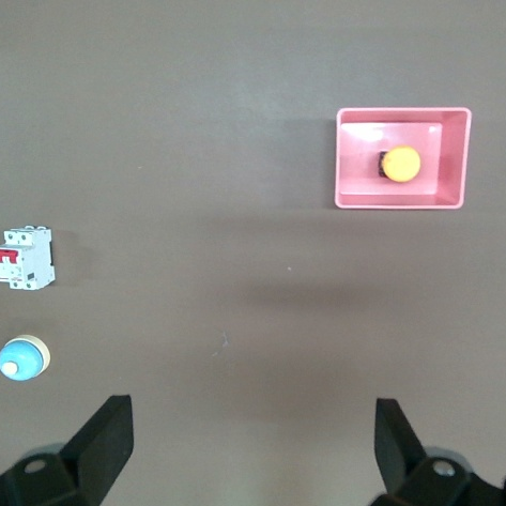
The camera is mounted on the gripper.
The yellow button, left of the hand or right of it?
right
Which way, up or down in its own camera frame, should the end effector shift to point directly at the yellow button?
up
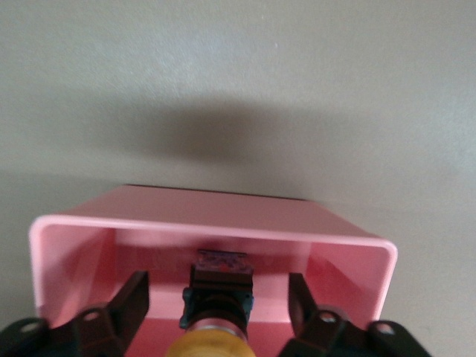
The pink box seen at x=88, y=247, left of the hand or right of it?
left
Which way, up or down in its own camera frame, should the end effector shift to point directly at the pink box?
up
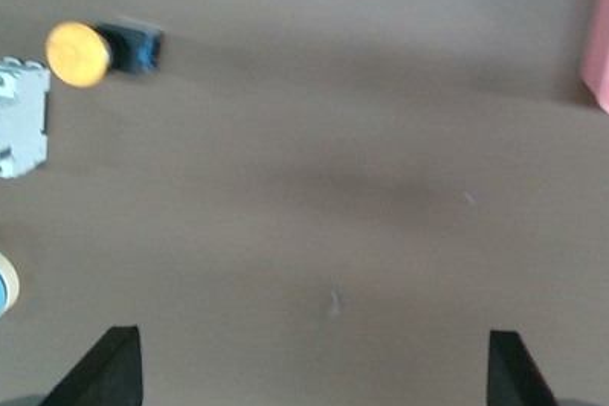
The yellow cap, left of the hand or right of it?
left
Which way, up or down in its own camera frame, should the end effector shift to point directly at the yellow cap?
up
